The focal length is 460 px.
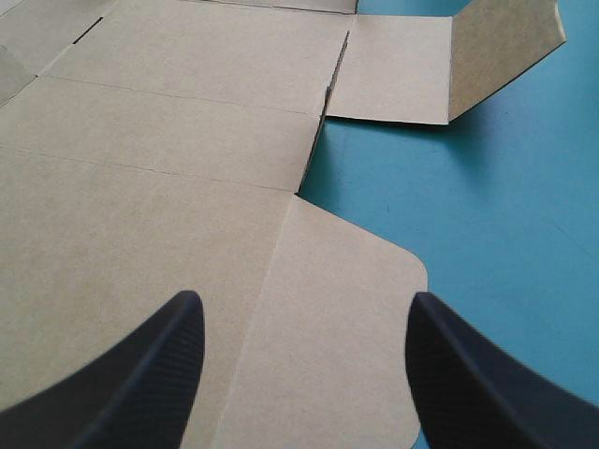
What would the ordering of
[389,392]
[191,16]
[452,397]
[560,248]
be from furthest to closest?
[191,16] → [560,248] → [389,392] → [452,397]

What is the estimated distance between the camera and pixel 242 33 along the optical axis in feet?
1.622

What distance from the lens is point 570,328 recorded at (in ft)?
0.894

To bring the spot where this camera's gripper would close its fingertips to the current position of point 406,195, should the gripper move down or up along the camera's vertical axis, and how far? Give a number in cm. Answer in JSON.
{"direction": "up", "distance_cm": 3.7}

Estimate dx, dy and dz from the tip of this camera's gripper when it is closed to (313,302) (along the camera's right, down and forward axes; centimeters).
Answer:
(0.7, 2.8, 15.7)

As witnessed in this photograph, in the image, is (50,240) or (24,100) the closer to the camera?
(50,240)

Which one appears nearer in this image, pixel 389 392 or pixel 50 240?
pixel 389 392

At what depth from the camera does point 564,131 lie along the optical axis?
389mm

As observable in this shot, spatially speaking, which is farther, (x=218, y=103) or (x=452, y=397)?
(x=218, y=103)

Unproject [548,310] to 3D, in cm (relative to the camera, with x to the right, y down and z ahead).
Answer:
(15.0, 6.4, 28.0)

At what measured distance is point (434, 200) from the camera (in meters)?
0.338

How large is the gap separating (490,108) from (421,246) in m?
0.172

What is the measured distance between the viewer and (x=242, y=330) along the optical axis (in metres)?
0.267

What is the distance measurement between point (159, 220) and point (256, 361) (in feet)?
0.410

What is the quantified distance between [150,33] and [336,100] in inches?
8.84

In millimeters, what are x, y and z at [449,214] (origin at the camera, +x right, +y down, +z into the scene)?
(107, 8, 328)

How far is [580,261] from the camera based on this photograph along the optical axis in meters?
0.303

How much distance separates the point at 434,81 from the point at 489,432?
0.402 m

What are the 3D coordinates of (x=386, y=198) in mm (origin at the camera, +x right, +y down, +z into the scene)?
(64, -3, 338)

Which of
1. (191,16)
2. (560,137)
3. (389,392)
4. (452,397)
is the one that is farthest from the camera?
(191,16)

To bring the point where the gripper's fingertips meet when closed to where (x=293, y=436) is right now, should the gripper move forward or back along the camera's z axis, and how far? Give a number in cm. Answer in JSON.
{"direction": "forward", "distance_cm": 10.8}

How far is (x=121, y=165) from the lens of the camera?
359mm

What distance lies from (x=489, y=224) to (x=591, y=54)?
271 mm

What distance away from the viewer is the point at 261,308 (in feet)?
0.909

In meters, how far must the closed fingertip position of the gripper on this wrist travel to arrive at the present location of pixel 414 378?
0.030

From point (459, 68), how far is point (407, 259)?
0.706 feet

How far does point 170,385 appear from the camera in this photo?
0.096 m
